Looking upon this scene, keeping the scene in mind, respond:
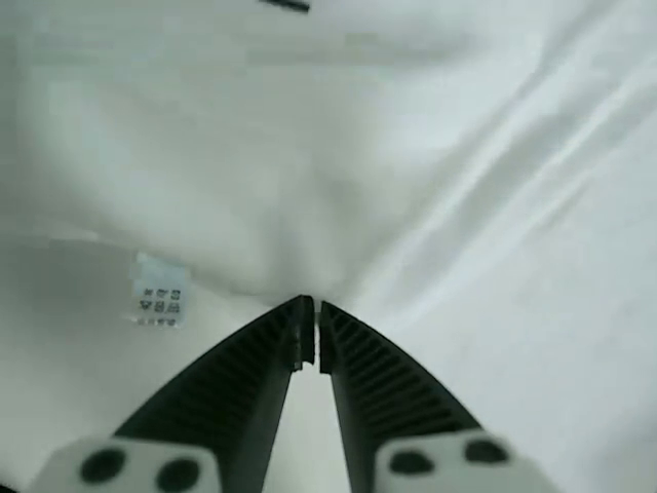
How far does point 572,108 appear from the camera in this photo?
0.134m

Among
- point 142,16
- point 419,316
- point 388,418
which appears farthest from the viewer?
point 419,316

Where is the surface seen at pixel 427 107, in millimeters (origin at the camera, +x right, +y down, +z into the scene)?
(26, -40, 134)

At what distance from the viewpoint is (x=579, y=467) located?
0.637 feet

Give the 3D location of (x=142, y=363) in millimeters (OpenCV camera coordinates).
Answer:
(-74, 44, 174)

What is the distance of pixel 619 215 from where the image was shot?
14.7 cm

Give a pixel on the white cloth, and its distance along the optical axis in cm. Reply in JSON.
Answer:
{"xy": [462, 154], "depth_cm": 14.0}

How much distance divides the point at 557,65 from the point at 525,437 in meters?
0.140

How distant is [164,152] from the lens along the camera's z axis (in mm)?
141

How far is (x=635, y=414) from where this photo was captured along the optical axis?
7.13 inches

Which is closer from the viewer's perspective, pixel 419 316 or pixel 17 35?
pixel 17 35

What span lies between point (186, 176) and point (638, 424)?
0.194 m

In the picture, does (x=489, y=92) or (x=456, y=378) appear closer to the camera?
(x=489, y=92)

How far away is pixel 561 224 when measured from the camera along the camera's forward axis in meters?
0.149

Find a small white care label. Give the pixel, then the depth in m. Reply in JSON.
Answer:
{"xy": [159, 298], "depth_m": 0.162}

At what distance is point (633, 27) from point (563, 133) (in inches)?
1.26

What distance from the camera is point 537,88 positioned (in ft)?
0.433

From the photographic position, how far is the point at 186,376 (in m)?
0.098

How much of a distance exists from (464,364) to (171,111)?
0.131m
